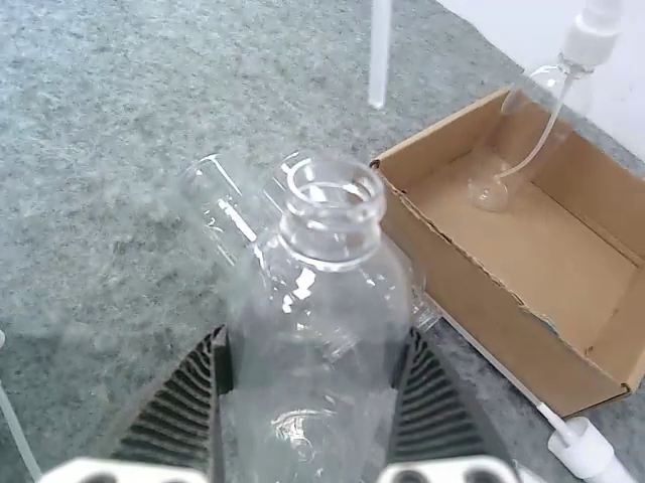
What distance separates the spot at pixel <66, 226> from the camera? Roughly is fine. Use a full sentence.
Measured from the camera, the spot at pixel <66, 226> is 23 cm away.

Compute the norm of the vector from the spot at pixel <440, 101> to the spot at pixel <66, 226>. Roughly is fine. Use a full sentence.
The spot at pixel <440, 101> and the spot at pixel <66, 226> sit about 29 cm from each other.

Can you tell if the spot at pixel <440, 101> is more than 60 cm away from the camera? Return a boolean.
False

Verify: the spot at pixel <598, 461> has smaller depth from the camera than the spot at pixel <556, 70>. Return a boolean.
True

